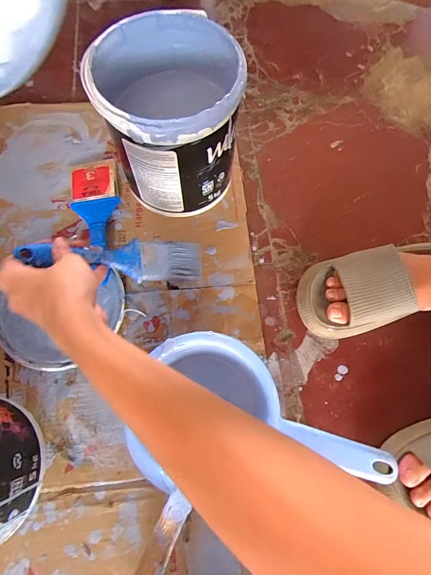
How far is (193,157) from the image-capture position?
1.252 feet

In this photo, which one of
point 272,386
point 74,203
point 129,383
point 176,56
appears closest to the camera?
point 129,383

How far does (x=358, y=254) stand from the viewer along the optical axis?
1.459 ft

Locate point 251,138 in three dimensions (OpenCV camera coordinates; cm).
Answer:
(6.4, -26.7, 56.0)

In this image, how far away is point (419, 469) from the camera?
364 millimetres

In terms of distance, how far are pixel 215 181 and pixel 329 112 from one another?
0.31 meters

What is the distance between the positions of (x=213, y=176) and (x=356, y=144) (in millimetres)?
299

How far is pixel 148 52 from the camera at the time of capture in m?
0.41

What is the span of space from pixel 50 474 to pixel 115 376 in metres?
0.30

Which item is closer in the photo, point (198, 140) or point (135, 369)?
point (135, 369)

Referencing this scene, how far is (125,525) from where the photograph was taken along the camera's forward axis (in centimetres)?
37.1

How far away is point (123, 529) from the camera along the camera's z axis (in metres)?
0.37

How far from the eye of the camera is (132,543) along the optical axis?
36.4cm

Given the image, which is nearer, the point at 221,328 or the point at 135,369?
the point at 135,369

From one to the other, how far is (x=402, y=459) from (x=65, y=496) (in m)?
0.41

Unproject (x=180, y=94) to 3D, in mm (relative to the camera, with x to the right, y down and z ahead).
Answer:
(-52, -284, 461)

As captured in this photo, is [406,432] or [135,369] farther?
[406,432]

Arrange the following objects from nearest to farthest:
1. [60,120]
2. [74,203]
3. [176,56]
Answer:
[176,56], [74,203], [60,120]

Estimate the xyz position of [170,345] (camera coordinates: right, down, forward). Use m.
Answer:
(-0.046, 0.059, 0.319)

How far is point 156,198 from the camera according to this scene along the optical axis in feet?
1.50

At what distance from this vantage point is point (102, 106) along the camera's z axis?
13.00 inches

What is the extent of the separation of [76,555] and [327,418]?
13.46 inches

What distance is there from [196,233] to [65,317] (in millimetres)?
302
